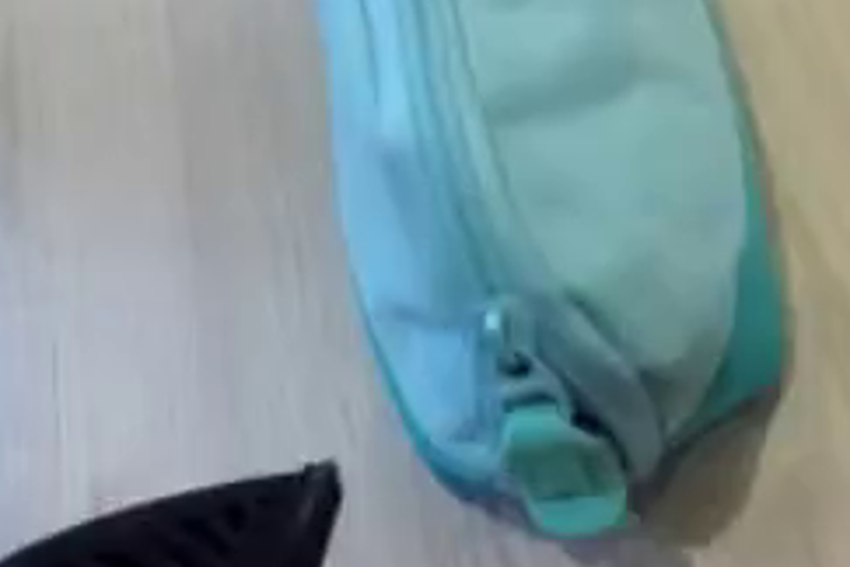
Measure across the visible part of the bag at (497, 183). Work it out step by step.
True span ~ 8.1 cm
Opposite edges: (342, 215), (754, 132)
Span in pixels = sqrt((754 - 342)**2 + (215 - 132)**2) = 420 px
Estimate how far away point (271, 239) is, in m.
0.310
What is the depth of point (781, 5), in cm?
30.4
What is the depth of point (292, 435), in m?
0.286
